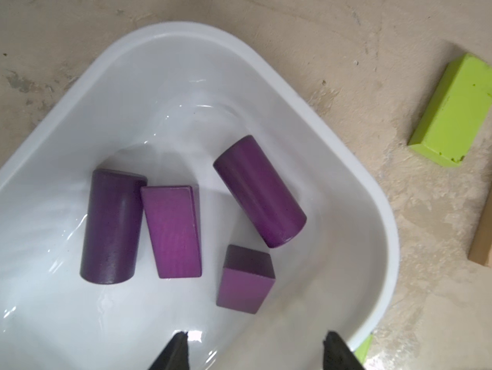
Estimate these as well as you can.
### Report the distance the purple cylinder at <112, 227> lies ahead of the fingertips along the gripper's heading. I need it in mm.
about 60 mm

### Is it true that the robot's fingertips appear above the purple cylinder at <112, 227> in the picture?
no

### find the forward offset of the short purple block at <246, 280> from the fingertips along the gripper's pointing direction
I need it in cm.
about 4.9 cm

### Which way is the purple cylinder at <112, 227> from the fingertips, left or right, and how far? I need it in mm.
81 mm left

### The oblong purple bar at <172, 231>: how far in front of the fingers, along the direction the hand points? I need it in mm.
about 70 mm

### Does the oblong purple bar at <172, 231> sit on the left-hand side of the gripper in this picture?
yes

